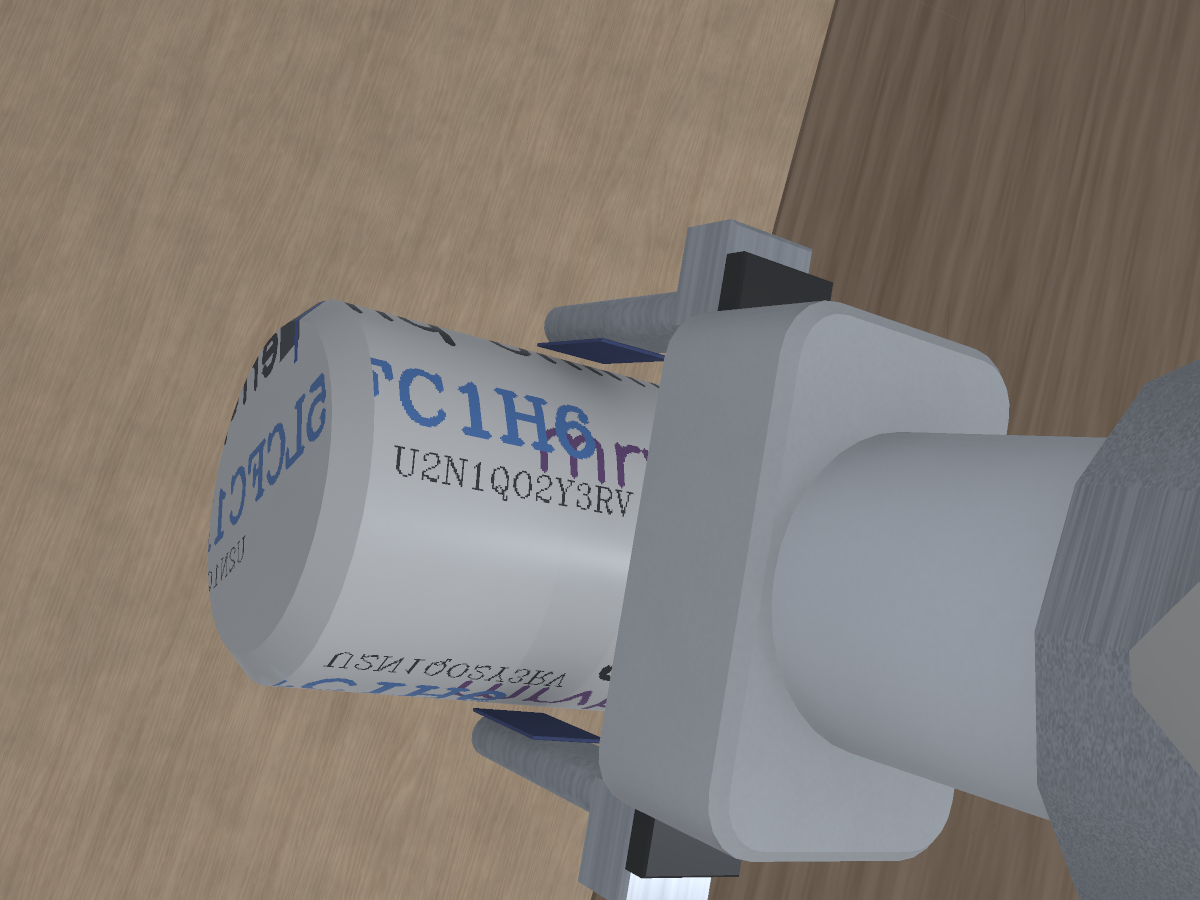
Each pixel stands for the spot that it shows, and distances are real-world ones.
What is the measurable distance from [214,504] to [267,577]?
48mm

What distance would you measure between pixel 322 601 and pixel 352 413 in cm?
3.6

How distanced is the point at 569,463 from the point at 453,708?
112.7cm

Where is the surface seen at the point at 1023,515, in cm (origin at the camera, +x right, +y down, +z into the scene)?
(5.1, 0.8, 14.5)

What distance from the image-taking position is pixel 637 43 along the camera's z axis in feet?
4.936

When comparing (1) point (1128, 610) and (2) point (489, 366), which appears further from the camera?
(2) point (489, 366)

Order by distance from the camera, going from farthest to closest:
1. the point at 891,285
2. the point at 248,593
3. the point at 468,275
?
the point at 468,275 > the point at 891,285 > the point at 248,593

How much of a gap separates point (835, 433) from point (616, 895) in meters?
0.094

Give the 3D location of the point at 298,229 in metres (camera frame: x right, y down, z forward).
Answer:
(-0.367, -0.268, 1.469)

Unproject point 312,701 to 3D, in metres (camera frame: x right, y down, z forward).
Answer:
(-0.319, 0.279, 1.341)

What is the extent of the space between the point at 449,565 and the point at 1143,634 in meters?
0.146

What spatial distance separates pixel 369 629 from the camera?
23.5cm

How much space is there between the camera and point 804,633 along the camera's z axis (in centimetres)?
16.9

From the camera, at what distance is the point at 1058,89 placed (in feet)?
2.141

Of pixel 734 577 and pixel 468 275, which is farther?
pixel 468 275

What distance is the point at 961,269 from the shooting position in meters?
0.632

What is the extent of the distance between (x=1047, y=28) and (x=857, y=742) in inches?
23.51

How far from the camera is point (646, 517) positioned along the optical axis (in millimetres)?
201

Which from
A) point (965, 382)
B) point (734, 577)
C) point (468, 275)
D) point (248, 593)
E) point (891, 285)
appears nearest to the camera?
point (734, 577)

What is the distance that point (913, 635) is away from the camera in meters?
0.152

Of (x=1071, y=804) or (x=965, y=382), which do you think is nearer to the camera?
(x=1071, y=804)

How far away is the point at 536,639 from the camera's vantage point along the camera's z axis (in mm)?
254

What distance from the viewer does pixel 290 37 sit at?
1.528 m
